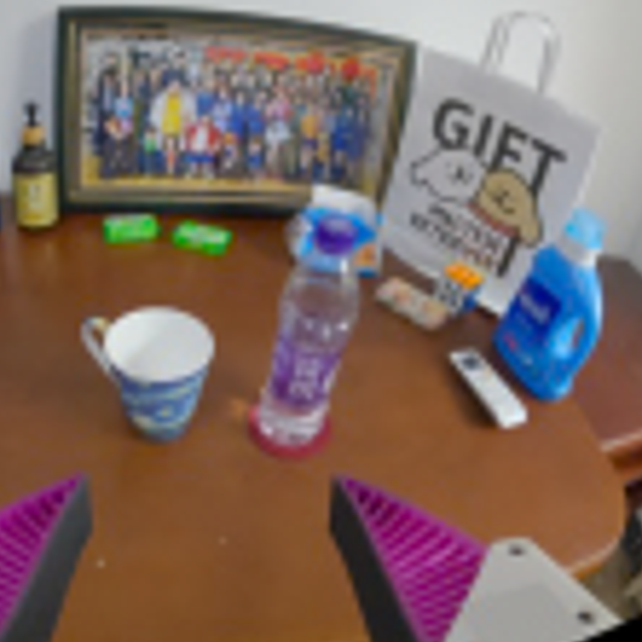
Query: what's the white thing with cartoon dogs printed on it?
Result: it's a gift bag with a handle on top.
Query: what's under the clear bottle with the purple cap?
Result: a round reddish-pink coaster
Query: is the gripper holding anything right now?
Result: no, the gripper is open and not holding anything.
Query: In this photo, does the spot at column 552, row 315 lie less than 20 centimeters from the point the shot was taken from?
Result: No
